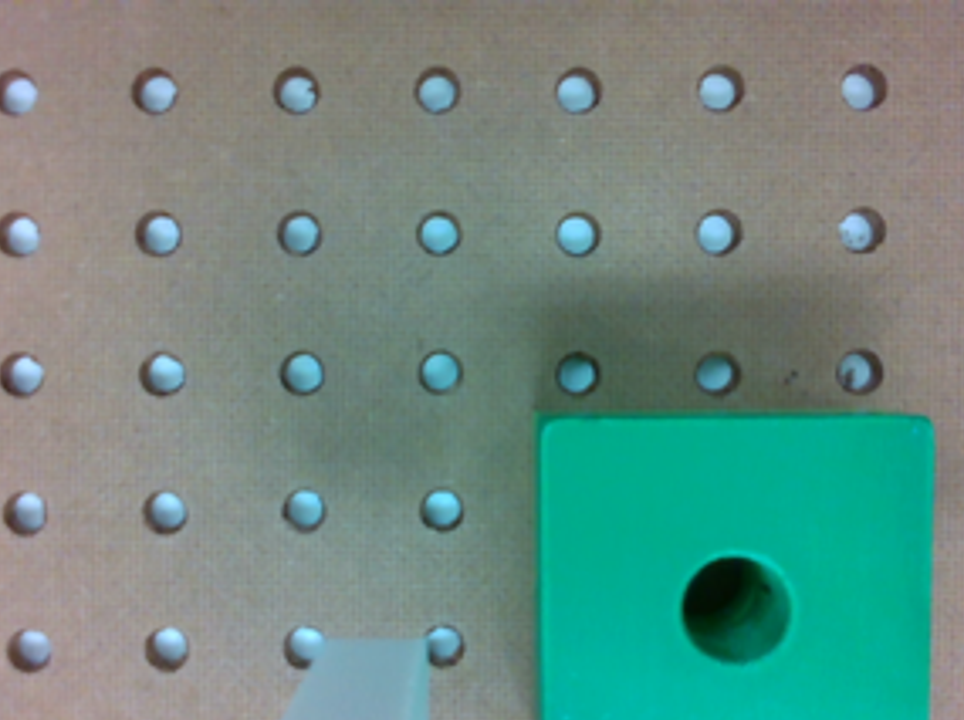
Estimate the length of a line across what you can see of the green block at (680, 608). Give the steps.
Real span ~ 5.9 cm
Edges: (539, 608), (928, 608)
Apparent span = 928 - 539 = 389 px
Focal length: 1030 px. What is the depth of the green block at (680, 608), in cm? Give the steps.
Distance from the camera = focal length * real span / apparent span = 1030 * 5.9 / 389 = 15.6 cm
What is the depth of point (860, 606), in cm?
16.0
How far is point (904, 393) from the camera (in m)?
0.189
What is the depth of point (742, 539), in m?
0.159
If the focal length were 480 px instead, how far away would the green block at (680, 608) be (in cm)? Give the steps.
Distance from the camera = focal length * real span / apparent span = 480 * 5.9 / 389 = 7.3 cm
